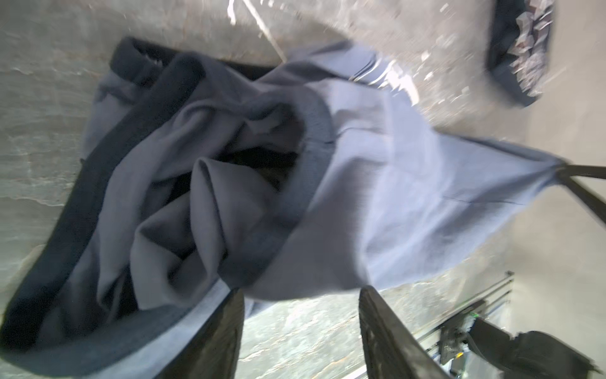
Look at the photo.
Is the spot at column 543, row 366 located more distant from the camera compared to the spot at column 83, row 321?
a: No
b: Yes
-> b: Yes
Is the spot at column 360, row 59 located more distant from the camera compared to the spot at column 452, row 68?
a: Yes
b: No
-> b: No
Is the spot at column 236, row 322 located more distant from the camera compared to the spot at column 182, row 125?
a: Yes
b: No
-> b: No
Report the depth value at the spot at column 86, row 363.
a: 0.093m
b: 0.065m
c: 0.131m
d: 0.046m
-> a: 0.093m
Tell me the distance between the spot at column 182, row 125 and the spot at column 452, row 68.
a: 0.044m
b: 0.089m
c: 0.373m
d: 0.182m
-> c: 0.373m
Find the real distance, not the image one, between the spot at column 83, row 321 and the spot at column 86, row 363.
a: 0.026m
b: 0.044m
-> b: 0.044m
